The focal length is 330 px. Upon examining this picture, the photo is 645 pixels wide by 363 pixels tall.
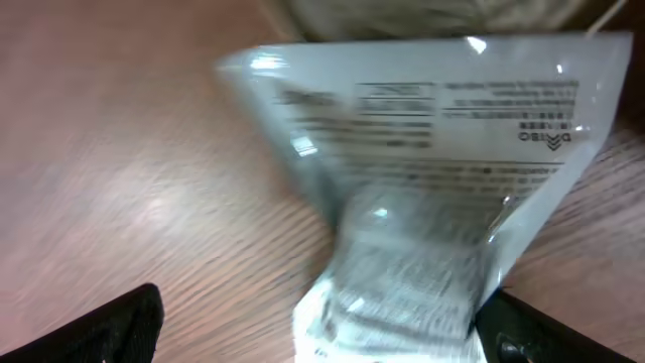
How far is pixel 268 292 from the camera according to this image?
0.139 m

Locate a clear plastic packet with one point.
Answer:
[423, 171]

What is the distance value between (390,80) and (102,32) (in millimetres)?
101

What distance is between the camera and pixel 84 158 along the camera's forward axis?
0.134 meters

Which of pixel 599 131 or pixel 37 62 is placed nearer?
pixel 599 131

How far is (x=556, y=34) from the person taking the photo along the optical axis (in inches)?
3.40

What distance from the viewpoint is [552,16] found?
85 millimetres

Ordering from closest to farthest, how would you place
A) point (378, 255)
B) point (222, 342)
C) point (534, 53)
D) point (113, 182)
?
point (534, 53)
point (378, 255)
point (113, 182)
point (222, 342)

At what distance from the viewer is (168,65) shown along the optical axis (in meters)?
0.112

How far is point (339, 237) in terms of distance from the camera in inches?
4.65

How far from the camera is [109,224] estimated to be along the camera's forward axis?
0.144 metres

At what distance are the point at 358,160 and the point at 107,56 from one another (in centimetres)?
9.7

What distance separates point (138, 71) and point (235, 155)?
45 millimetres

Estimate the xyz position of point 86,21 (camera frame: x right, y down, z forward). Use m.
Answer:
(-0.081, -0.055, 0.113)

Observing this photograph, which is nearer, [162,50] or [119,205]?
[162,50]

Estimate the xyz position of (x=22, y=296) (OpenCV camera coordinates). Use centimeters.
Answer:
(-16.1, 6.3, 17.6)

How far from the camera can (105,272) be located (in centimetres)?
15.6

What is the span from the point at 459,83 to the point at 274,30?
0.057 metres
